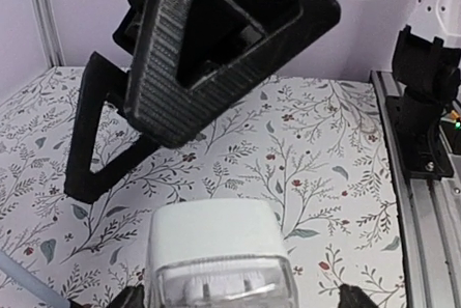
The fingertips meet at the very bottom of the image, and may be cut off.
In my own camera frame, to point at the metronome at (219, 286) I have to go up.
The horizontal offset in the image from the tool tip to the metronome at (219, 286) is 0.6 cm left.
